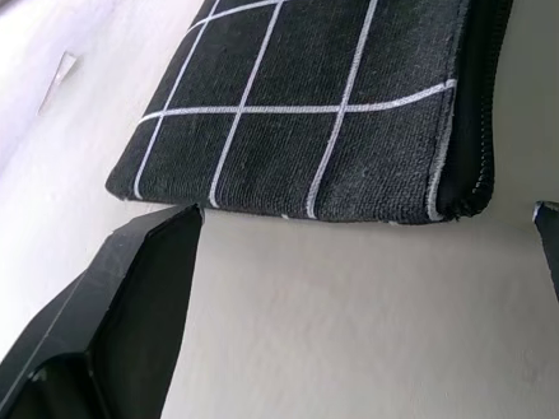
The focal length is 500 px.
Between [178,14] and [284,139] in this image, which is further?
[178,14]

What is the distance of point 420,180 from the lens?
0.101m

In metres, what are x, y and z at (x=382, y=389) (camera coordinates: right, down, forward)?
(0.023, 0.039, 0.109)

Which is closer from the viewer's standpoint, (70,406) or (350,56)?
(70,406)

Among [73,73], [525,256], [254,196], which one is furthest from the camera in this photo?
[73,73]

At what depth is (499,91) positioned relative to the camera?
12.2 centimetres

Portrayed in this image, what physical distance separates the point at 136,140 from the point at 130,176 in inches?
0.67

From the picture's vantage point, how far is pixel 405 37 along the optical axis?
0.126 m

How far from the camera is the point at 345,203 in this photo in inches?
4.52

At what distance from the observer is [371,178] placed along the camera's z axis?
0.112 meters

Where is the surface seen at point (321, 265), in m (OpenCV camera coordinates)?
(0.011, 0.015, 0.133)

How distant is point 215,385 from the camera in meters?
0.134

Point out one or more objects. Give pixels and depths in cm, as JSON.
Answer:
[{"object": "pouch", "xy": [329, 59], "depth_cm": 14.1}]

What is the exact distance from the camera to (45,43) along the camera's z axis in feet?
1.006

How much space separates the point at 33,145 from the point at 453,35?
21.5 cm

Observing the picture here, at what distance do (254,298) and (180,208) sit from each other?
0.049 m

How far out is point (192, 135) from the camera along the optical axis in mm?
165

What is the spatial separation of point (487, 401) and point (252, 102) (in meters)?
0.103
